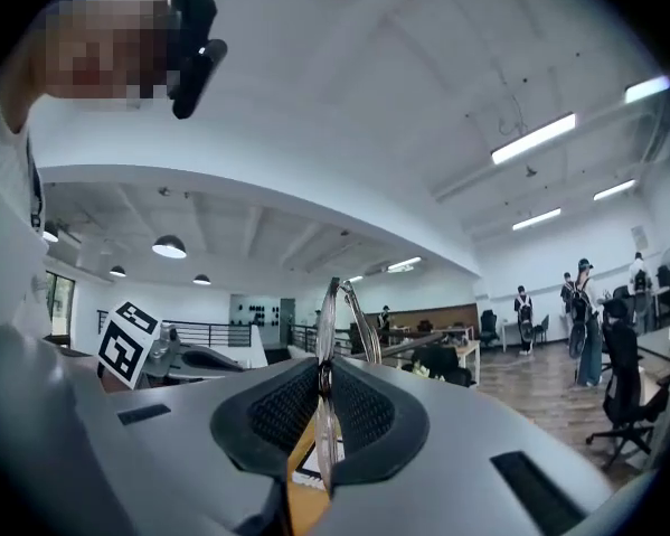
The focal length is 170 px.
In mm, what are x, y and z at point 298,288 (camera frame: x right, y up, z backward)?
(-1618, -883, -7282)

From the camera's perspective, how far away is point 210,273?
542.7cm

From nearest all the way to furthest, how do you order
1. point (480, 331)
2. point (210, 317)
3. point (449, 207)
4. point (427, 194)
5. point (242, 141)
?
point (242, 141) → point (427, 194) → point (449, 207) → point (480, 331) → point (210, 317)

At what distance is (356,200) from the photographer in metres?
1.586

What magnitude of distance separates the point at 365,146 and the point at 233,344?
7.012m

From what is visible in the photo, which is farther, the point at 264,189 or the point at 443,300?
the point at 443,300

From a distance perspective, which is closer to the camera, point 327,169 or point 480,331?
point 327,169

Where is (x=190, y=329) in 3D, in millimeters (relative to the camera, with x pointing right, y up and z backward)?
(-4886, -2063, -4477)

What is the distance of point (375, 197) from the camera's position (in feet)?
5.869

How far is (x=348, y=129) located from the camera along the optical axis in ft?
6.333

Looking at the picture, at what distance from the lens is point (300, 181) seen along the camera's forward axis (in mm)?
1272

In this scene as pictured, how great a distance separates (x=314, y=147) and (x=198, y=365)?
187.9 cm

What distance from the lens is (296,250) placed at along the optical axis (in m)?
5.807

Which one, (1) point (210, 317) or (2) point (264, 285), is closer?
(1) point (210, 317)

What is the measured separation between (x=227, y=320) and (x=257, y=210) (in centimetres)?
430.1

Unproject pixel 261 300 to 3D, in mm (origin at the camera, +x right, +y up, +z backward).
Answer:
(-3230, -1415, -6974)

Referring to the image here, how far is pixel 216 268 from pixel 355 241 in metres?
5.148

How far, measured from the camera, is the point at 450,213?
11.484 ft

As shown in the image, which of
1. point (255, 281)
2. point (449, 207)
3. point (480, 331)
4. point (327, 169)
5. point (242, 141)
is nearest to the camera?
point (242, 141)

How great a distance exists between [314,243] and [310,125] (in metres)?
3.894

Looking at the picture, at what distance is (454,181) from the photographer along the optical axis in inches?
109.91

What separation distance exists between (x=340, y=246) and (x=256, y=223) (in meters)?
2.713

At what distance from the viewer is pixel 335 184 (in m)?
1.486
